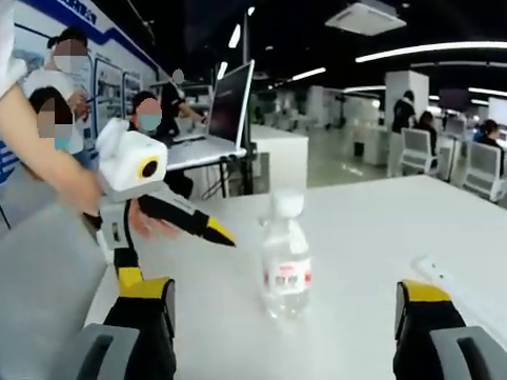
- the bottle at [285, 254] physical width: 50 mm
- gripper opening for the white cap at [285, 201]: 30 mm
- the bottle at [285, 254] depth estimate: 219 mm
